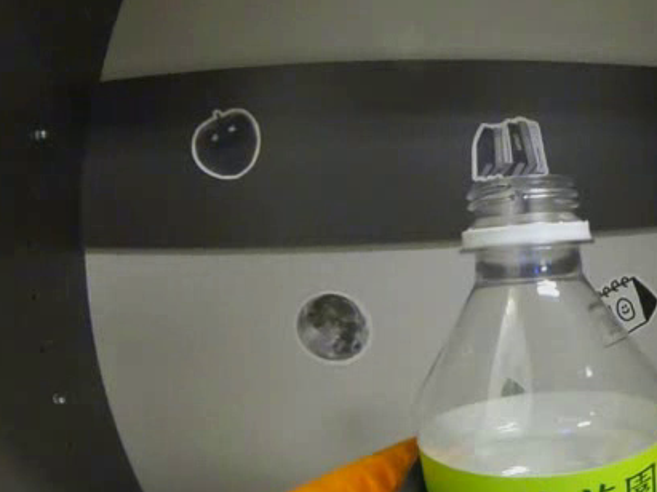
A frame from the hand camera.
The real-world distance between point x=301, y=404 and point x=547, y=29 is approximately 28.4 cm.
The camera sees point x=390, y=144 at a depth of 26.7 cm.
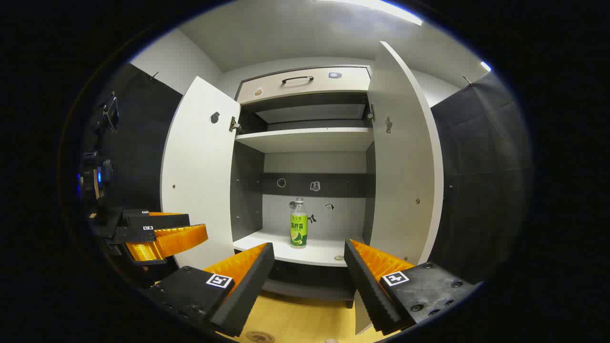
The real-world distance between the bottle seen at x=299, y=224 and point x=361, y=118 is approximately 59.3 cm.
The camera sees the bottle seen at x=299, y=224 at a depth of 48.6 cm.
